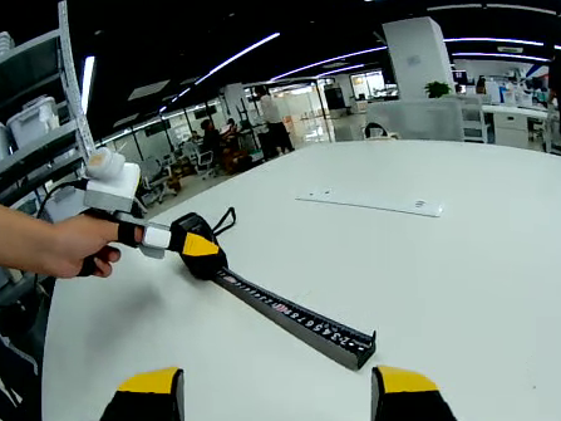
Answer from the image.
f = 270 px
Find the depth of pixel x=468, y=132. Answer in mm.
2328 mm
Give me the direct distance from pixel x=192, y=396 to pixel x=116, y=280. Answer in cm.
34.8 cm
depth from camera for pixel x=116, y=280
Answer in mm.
424 mm
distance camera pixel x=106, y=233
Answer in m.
0.265 m
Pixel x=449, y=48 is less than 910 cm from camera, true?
Yep
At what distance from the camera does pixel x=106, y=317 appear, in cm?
31.5 cm
